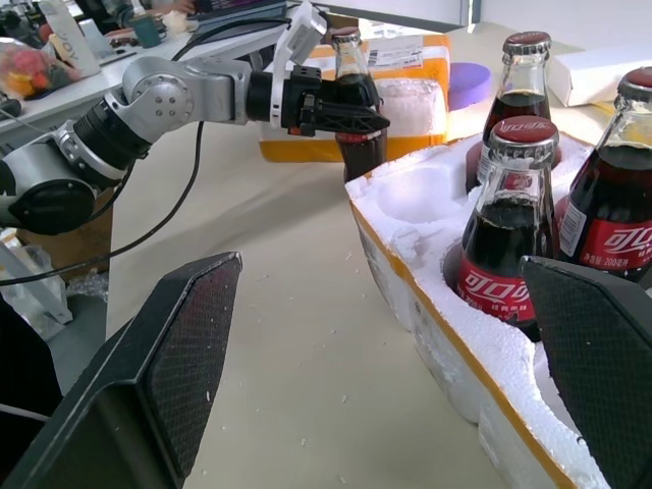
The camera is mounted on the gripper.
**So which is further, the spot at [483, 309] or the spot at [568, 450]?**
the spot at [483, 309]

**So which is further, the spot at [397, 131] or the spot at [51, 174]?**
the spot at [397, 131]

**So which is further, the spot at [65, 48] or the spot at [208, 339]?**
the spot at [65, 48]

